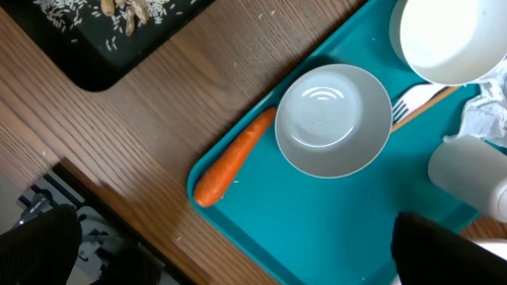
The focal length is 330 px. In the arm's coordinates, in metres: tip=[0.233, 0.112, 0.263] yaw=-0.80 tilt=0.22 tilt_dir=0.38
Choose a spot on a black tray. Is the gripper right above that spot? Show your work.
Black tray: pixel (95, 66)
Where the gripper would land: (215, 74)
Offset right in the picture ≈ -0.126 m
Offset up in the picture ≈ 0.009 m
Picture right, in the arm's axes = (cos(yaw), sin(yaw)) = (cos(-0.80), sin(-0.80)) = (0.697, -0.717)
Picture up, in the arm's axes = (-sin(yaw), cos(yaw)) = (0.717, 0.697)
Move = offset right × picture right + offset up × picture up = -0.126 × (0.697, -0.717) + 0.009 × (0.717, 0.697) = (-0.081, 0.097) m
New position = tip + move = (0.233, 0.112) + (-0.081, 0.097) = (0.152, 0.209) m
Length of the move = √((-0.081)² + 0.097²) = 0.126 m
Lined up (within 0.02 m)? 0.126 ≥ 0.02, so no
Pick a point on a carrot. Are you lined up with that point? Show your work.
Carrot: pixel (214, 183)
Where the gripper would land: (215, 74)
Offset right in the picture ≈ -0.003 m
Offset up in the picture ≈ -0.115 m
Picture right, in the arm's axes = (cos(yaw), sin(yaw)) = (cos(-0.80), sin(-0.80)) = (0.697, -0.717)
Picture up, in the arm's axes = (-sin(yaw), cos(yaw)) = (0.717, 0.697)
Move = offset right × picture right + offset up × picture up = -0.003 × (0.697, -0.717) + (-0.115) × (0.717, 0.697) = (-0.085, -0.078) m
New position = tip + move = (0.233, 0.112) + (-0.085, -0.078) = (0.148, 0.034) m
Length of the move = √((-0.085)² + (-0.078)²) = 0.115 m
Lined up (within 0.02 m)? 0.115 ≥ 0.02, so no
